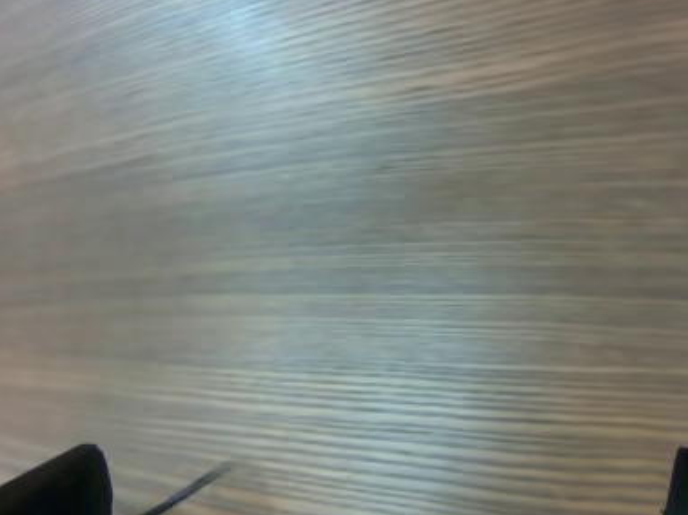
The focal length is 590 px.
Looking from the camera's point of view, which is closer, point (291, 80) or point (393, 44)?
point (393, 44)

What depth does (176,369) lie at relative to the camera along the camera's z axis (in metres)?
0.368

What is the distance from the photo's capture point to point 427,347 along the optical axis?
0.901ft

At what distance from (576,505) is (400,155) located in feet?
0.608

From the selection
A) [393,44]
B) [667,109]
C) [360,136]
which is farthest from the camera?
[360,136]

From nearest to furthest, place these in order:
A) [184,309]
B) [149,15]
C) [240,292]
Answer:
[149,15] < [240,292] < [184,309]

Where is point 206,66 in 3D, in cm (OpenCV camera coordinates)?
(-6.1, -8.6, 27.1)

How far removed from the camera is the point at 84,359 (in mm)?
410

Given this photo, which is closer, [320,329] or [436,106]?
[436,106]

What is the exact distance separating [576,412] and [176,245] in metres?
0.219

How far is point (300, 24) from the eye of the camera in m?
0.241

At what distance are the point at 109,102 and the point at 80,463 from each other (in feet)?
0.838

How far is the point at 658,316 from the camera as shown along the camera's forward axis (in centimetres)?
21.7

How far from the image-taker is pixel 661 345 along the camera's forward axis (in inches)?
8.69

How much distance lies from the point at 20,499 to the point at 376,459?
264 mm

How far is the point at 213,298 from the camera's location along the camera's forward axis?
329 mm

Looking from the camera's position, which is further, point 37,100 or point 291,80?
point 37,100

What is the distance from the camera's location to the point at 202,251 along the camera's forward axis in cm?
31.8

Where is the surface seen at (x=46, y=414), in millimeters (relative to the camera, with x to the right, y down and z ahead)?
(-224, 119, 465)

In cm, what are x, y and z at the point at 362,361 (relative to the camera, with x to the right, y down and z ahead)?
(1.0, 5.3, 29.7)

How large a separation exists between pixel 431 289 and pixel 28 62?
24.3cm

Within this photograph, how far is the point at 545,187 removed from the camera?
21.9cm

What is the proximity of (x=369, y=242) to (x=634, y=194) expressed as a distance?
0.113m
